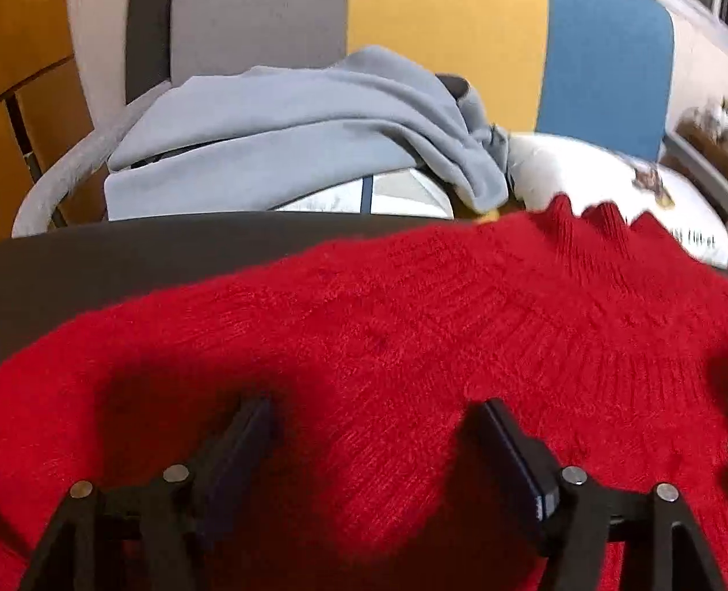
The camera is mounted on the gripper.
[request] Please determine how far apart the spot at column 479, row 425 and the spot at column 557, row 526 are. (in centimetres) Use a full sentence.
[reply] The vector from the spot at column 479, row 425 to the spot at column 557, row 526 has a length of 4.9 centimetres.
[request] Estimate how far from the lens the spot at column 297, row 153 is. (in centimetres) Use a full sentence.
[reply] The distance from the camera to the spot at column 297, row 153 is 39.8 centimetres.
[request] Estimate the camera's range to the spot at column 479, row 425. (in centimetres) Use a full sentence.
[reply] The spot at column 479, row 425 appears at a camera distance of 10.5 centimetres.
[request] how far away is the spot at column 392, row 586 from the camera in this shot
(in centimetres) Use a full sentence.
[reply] Measured from the camera, the spot at column 392, row 586 is 7.5 centimetres away.
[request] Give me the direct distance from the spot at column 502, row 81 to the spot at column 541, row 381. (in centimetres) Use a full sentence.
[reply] The straight-line distance between the spot at column 502, row 81 and the spot at column 541, row 381 is 64.7 centimetres.
